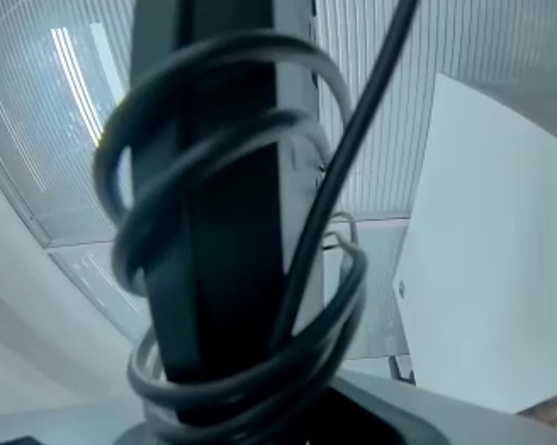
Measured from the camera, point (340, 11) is 44 cm away.
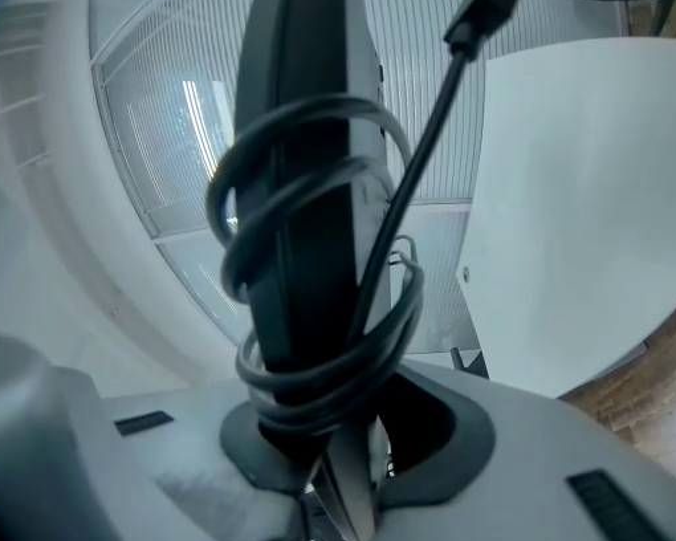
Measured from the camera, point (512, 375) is 35 cm away.
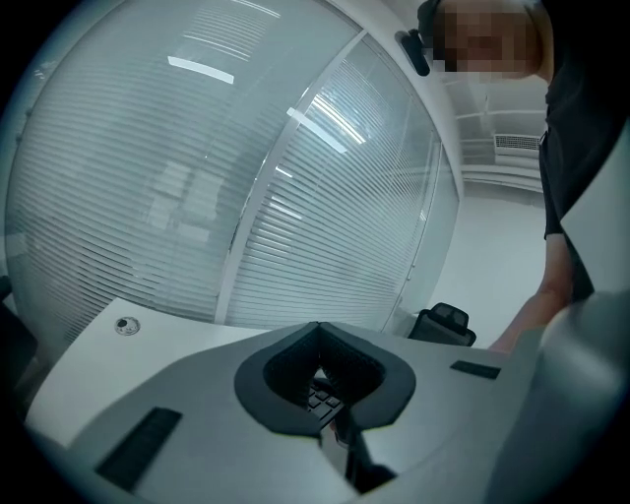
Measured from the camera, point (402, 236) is 77 cm away.
